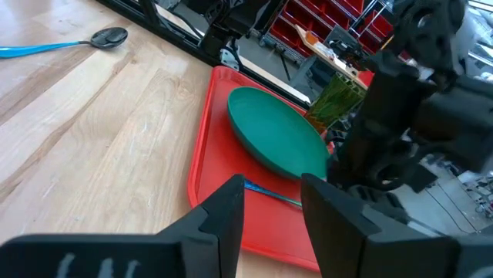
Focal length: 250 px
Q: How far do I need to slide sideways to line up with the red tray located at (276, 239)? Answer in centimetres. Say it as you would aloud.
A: Right: three centimetres.
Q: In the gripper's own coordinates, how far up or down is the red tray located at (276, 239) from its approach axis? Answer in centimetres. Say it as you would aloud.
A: Down: nineteen centimetres.
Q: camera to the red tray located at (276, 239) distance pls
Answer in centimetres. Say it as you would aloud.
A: Thirty-four centimetres.
